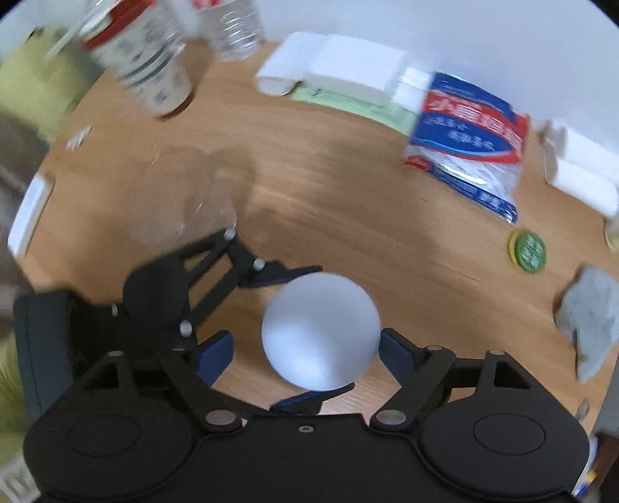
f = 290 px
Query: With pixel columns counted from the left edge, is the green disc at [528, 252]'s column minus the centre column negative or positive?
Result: positive
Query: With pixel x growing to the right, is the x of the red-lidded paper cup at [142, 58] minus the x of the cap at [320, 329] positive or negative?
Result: negative
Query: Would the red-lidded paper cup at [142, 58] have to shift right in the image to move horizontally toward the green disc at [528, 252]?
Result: yes
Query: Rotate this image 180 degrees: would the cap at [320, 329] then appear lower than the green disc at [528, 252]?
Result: no
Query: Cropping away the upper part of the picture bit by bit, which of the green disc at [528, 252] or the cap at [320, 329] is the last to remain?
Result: the cap
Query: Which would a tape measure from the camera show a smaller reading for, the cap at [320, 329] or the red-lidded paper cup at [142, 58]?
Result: the cap
